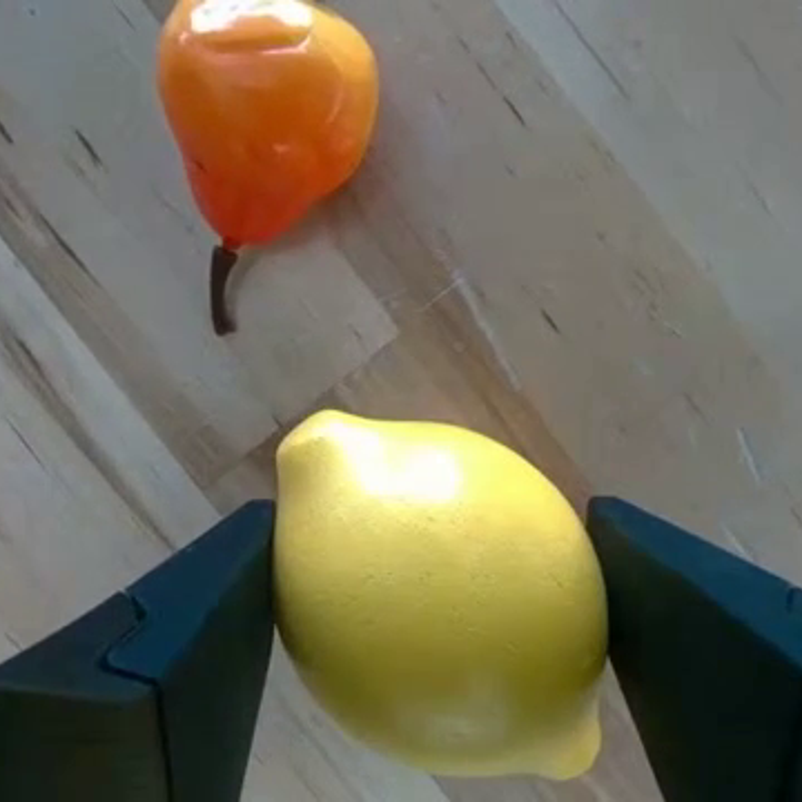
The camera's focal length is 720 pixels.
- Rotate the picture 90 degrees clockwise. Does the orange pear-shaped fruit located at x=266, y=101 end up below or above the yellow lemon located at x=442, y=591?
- Above.
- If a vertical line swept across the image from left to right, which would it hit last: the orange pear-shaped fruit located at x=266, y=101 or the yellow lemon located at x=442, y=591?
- The yellow lemon.
